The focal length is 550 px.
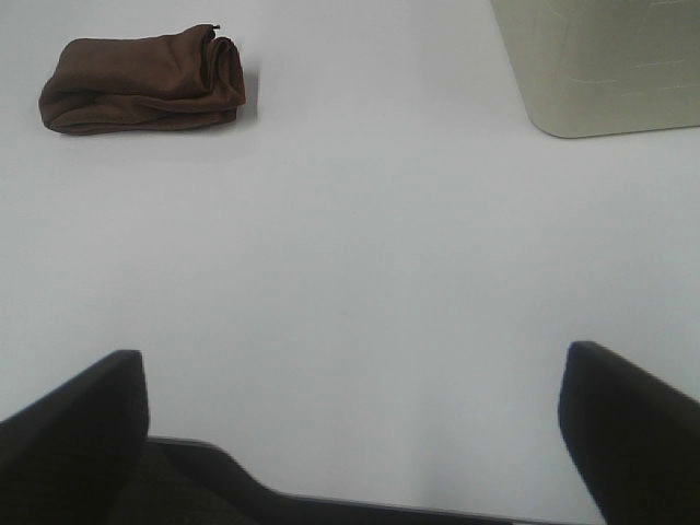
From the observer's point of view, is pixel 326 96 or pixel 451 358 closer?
pixel 451 358

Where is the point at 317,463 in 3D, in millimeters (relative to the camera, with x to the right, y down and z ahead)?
(-20, 132, 331)

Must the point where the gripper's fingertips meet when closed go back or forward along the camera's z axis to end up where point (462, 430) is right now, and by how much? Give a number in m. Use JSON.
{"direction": "forward", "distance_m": 0.215}

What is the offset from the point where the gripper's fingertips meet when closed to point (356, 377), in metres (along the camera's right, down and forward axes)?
(0.004, 0.056, 0.237)

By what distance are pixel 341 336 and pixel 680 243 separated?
0.823 feet

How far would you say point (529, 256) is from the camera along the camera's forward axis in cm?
39.7

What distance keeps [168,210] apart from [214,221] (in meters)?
0.041

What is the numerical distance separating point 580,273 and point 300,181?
0.736ft

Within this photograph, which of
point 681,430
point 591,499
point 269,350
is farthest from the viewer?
point 269,350

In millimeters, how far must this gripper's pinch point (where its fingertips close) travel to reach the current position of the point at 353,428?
235

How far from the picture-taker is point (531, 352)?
1.178ft

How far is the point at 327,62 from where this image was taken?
52.4cm

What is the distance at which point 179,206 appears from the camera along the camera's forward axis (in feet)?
1.454

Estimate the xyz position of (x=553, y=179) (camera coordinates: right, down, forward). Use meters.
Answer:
(0.160, -0.050, 0.433)

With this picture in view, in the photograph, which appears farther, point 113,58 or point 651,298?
point 113,58

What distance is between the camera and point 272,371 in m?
0.363

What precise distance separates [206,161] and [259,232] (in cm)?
9.2

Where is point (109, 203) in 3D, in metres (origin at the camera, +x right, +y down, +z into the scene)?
(-0.196, -0.032, 0.448)

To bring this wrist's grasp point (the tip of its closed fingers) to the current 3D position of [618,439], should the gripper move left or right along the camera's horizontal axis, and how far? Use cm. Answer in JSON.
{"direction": "right", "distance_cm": 4.8}

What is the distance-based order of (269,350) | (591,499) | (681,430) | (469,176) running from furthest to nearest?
(469,176) > (269,350) > (591,499) > (681,430)

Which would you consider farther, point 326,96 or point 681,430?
point 326,96

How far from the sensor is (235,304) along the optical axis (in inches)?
15.42

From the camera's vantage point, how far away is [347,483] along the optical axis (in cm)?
32.4

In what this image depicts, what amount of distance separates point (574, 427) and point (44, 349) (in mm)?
374

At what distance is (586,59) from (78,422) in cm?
38.8

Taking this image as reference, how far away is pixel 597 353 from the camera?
10.9 centimetres

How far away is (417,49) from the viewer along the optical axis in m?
0.526
